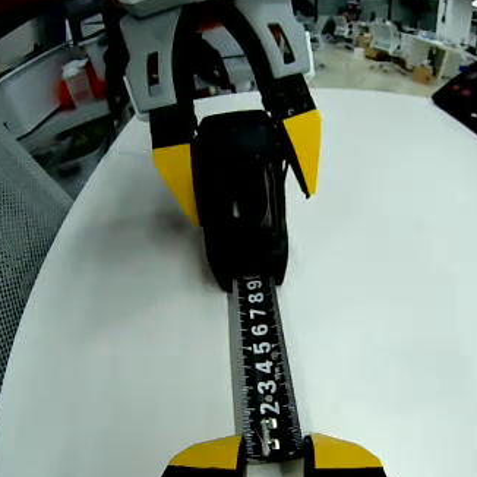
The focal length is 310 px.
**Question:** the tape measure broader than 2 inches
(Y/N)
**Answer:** N.

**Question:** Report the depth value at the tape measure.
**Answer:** About 4.6 inches.

